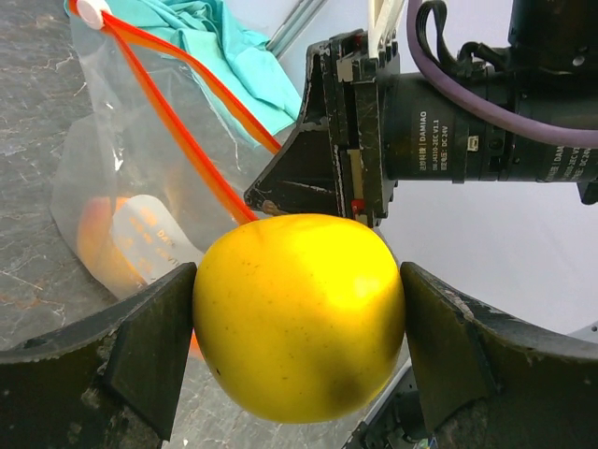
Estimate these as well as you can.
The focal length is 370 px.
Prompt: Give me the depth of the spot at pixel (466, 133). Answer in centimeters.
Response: Looks like 16.5 cm.

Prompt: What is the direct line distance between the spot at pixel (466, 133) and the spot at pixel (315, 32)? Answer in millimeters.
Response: approx 781 mm

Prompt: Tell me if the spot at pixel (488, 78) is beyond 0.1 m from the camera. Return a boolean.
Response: True

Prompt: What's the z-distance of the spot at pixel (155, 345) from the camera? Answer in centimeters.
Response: The camera is 10.3 cm from the spot at pixel (155, 345).

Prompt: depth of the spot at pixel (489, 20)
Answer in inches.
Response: Looks like 25.1 in.

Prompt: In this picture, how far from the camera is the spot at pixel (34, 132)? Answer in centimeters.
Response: Somewhere near 38.1 cm.

